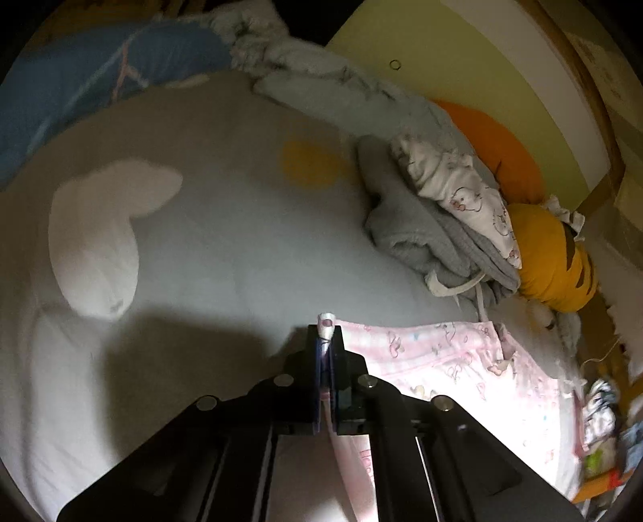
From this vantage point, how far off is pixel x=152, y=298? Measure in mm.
~108 millimeters
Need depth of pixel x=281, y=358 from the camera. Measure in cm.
~12.8 centimeters
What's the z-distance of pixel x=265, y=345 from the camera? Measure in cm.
~12.8 centimeters
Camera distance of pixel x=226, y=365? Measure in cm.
~11.1 centimeters
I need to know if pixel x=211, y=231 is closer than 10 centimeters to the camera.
nope
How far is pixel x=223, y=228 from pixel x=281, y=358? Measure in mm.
~94 millimeters
